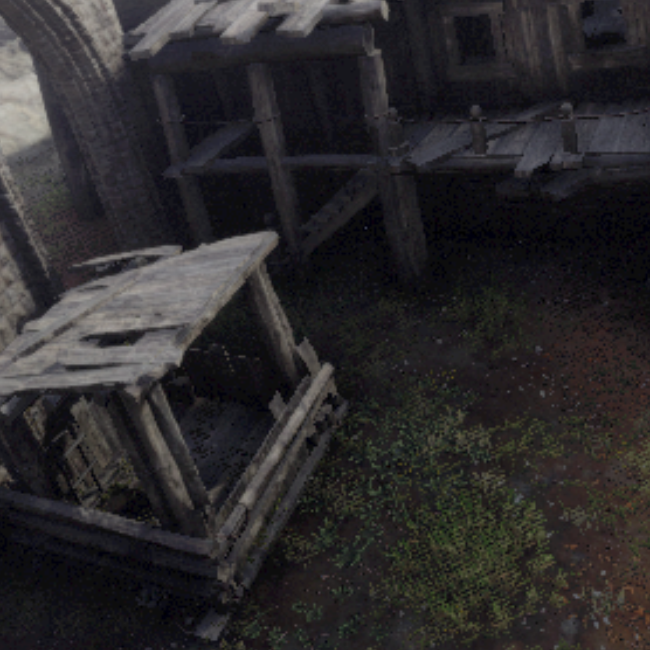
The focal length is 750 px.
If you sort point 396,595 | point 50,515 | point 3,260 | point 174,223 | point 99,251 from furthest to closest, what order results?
1. point 99,251
2. point 174,223
3. point 3,260
4. point 50,515
5. point 396,595

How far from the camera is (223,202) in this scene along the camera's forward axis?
1847 cm

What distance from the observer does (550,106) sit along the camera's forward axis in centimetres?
1295

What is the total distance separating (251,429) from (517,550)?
4.83m

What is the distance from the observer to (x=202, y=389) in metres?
13.0

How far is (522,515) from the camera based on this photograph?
9663 mm

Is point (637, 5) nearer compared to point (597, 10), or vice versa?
point (637, 5)

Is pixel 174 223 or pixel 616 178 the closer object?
pixel 616 178

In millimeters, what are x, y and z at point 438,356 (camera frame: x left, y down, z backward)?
(-1974, 496, -12654)

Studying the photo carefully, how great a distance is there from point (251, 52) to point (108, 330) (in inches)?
253

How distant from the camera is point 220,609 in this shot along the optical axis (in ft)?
31.2

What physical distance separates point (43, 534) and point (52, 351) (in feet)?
9.14

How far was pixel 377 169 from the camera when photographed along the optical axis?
13024 mm

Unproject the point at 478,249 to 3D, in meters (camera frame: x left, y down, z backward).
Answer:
(-3.22, -1.61, -15.17)

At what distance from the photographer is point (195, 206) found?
52.2ft

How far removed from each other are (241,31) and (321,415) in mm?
6365

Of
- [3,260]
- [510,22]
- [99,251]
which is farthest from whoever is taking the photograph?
[99,251]

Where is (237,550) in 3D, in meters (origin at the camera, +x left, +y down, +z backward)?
(0.99, 2.67, -9.54)

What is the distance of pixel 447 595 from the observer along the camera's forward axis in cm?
906

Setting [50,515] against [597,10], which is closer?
[50,515]

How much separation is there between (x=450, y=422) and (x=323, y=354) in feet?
9.99

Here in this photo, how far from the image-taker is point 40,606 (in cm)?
1048

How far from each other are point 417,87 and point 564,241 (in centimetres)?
433
